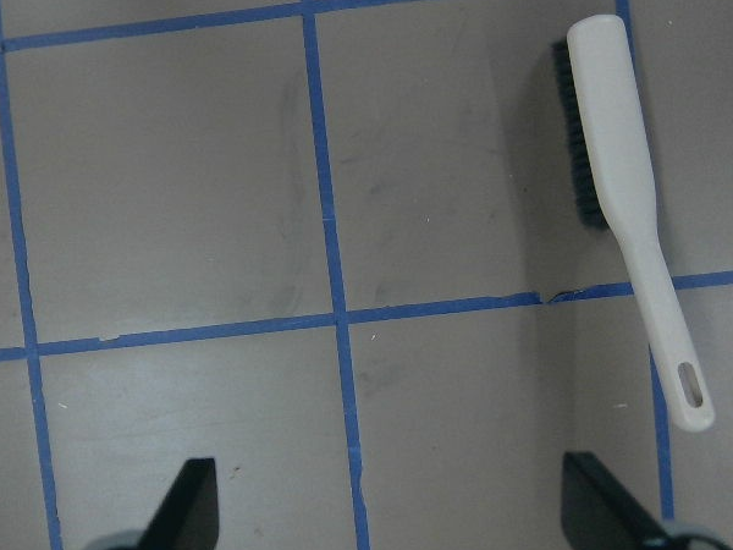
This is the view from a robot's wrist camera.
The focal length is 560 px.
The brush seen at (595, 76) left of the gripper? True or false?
false
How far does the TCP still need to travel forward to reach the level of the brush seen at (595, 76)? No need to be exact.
That'd be 23 centimetres.
